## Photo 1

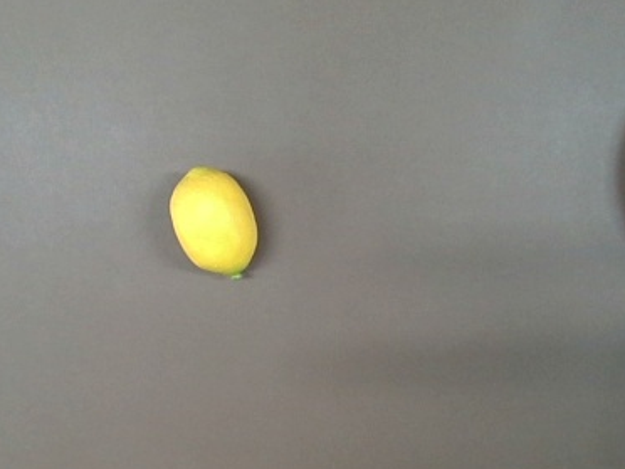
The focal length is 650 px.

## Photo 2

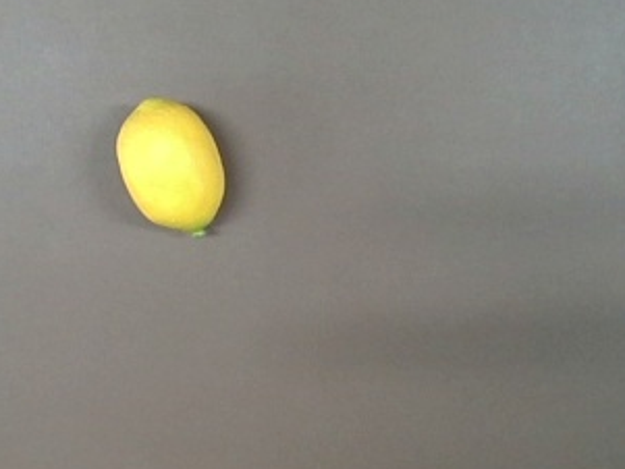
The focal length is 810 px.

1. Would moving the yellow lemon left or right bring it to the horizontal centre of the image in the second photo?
right
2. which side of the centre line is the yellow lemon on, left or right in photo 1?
left
